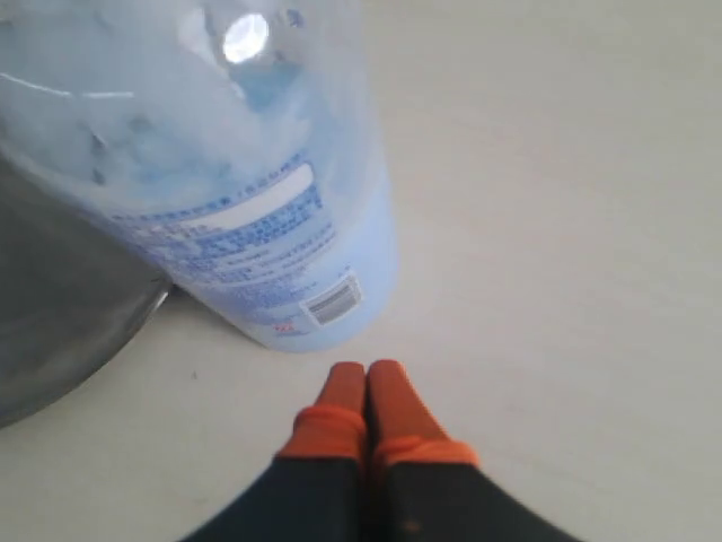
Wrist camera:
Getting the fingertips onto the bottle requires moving three centimetres left, six centimetres up and zero centimetres forward.
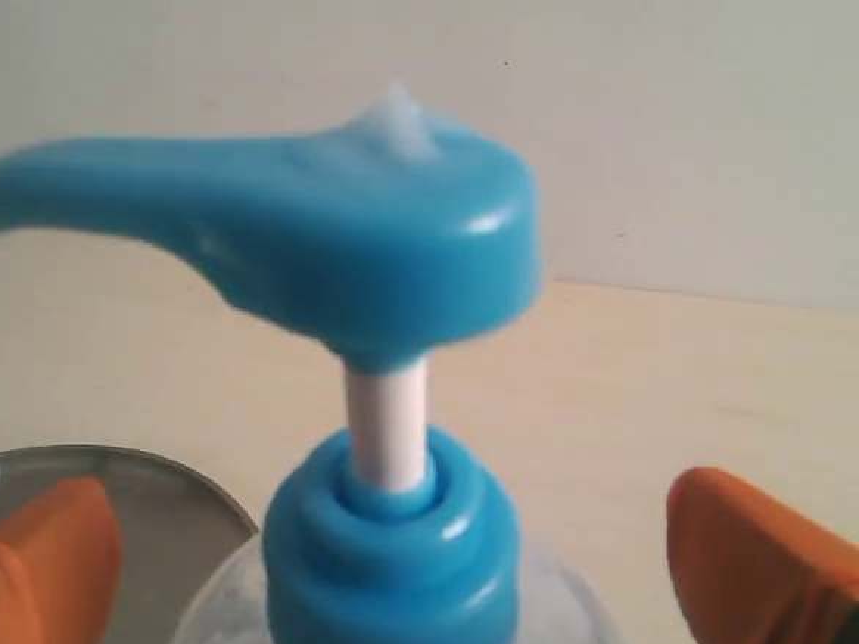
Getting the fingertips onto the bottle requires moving zero centimetres left, six centimetres up and four centimetres back.
